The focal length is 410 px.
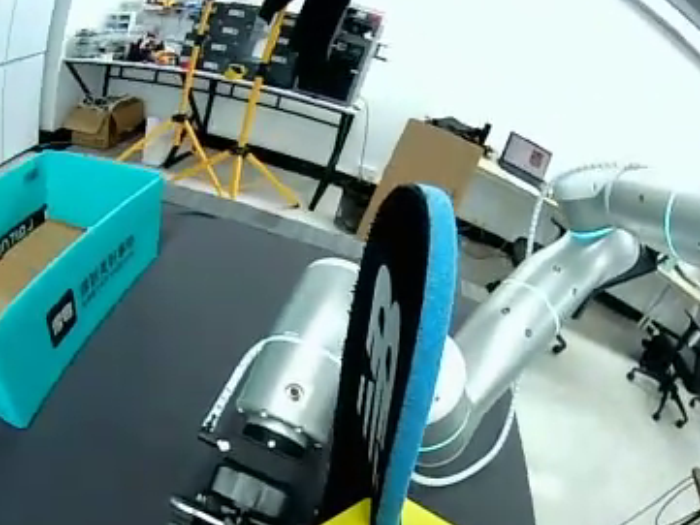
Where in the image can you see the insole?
(396, 355)

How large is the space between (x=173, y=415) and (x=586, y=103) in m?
3.210

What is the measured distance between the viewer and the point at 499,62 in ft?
8.398

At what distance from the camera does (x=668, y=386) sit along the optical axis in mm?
2286

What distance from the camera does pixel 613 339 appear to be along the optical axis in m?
2.844

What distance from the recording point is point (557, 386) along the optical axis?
2.041m

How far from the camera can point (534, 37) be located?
2.423 meters

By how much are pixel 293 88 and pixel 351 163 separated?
32.81 inches

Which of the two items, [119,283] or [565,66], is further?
[565,66]

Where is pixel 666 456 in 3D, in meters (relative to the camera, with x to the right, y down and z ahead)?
(2.019, 1.137, 1.813)

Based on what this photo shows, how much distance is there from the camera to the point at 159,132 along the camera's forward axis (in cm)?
255.5

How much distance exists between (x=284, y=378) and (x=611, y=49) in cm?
330.5

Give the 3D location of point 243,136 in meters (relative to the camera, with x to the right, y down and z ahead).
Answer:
(-0.588, -0.711, 2.146)

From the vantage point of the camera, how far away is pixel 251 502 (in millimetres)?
253

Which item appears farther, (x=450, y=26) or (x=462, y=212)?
(x=462, y=212)

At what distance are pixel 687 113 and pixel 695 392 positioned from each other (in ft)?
7.353

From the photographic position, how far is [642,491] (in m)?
1.519
